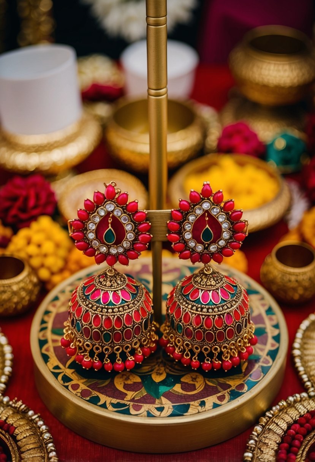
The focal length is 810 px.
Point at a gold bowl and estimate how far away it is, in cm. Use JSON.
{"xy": [242, 160], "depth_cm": 55.5}
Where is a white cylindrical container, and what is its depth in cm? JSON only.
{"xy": [175, 68], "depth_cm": 67.1}
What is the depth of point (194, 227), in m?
0.379
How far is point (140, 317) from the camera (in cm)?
39.2
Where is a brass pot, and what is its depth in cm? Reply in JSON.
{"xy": [137, 133], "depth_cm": 56.1}
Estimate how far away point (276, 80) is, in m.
0.601
